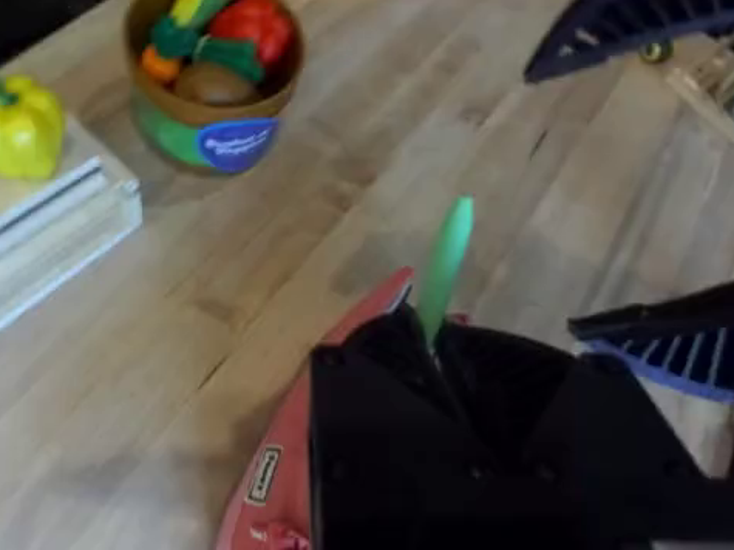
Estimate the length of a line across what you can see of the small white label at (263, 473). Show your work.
Physical span ≈ 3.5 cm
Endpoints: (254, 504), (273, 445)
Span in pixels = √((273 − 254)² + (504 − 445)²) = 62 px
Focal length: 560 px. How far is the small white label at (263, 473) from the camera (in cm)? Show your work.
Distance = focal length × physical span / span in pixels = 560 × 3.5 / 62 = 31.6 cm
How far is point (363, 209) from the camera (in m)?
0.478
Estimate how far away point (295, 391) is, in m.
0.364
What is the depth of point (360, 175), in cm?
49.0
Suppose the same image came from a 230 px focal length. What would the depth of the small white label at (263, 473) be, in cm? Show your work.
Distance = focal length × physical span / span in pixels = 230 × 3.5 / 62 = 13.0 cm
